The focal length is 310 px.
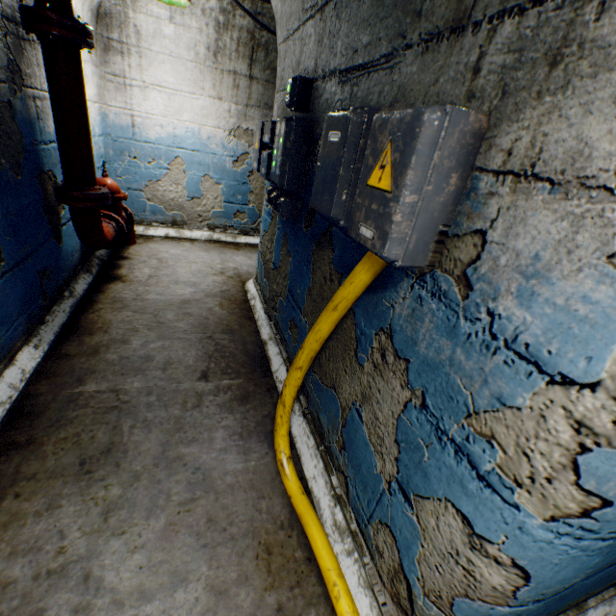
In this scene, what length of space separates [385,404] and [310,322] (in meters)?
0.82

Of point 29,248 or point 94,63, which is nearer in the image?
point 29,248

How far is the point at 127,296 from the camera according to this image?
3002mm

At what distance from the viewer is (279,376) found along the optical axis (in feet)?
7.42

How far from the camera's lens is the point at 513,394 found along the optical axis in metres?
0.69

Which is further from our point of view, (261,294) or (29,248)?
(261,294)

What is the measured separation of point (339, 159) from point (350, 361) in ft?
2.74

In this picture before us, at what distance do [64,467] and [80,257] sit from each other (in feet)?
7.36

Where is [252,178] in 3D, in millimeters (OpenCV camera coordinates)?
(-851, -1992, 4738)

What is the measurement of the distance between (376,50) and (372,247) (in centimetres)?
88

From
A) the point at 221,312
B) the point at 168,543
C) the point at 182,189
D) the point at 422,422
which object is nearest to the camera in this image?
the point at 422,422

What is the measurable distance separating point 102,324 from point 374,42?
2652 mm

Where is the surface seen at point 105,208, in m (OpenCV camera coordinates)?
(-2.08, -1.02, 3.17)

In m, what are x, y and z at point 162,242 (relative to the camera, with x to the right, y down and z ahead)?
(-2.14, -0.97, 4.52)

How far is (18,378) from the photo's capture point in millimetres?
1834

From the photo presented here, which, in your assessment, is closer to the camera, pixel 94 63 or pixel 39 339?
pixel 39 339

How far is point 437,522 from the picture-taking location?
90 centimetres

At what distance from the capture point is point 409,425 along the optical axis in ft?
3.33

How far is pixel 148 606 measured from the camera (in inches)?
44.5

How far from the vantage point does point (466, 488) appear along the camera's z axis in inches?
31.7

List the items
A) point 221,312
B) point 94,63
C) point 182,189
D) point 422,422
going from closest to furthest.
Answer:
point 422,422 < point 221,312 < point 94,63 < point 182,189

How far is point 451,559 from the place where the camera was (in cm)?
86

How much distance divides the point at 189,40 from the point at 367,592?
528 cm
